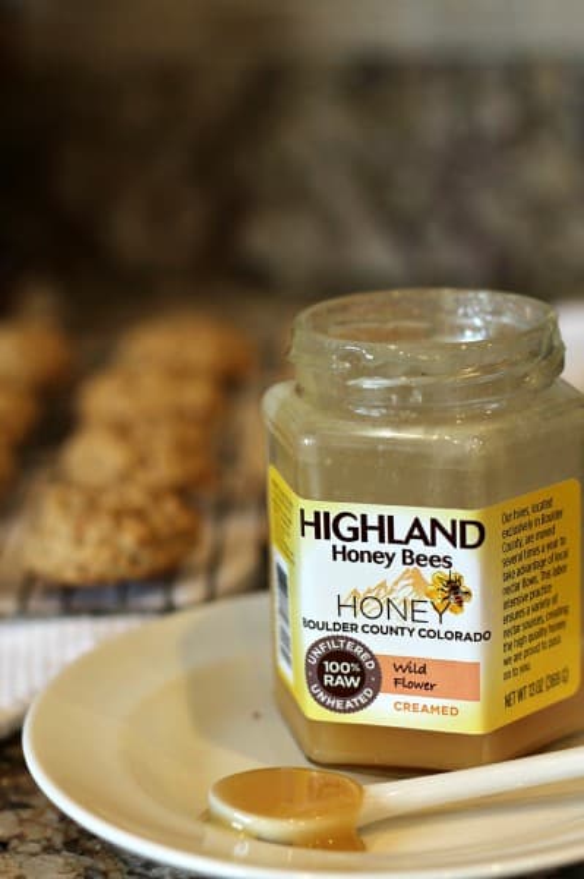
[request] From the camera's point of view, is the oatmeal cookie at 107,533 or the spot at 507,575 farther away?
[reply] oatmeal cookie at 107,533
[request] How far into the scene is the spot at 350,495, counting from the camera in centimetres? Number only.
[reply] 51.8
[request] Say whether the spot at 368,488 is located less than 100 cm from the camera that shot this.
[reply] Yes
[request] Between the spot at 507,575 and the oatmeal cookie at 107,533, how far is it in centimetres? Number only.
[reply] 22.2
